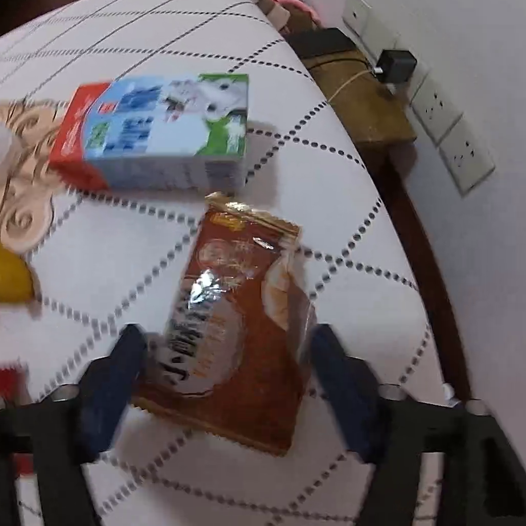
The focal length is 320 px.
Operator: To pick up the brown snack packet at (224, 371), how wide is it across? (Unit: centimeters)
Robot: approx. 4.2 cm
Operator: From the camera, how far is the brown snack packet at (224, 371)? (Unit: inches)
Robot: approx. 3.6 in
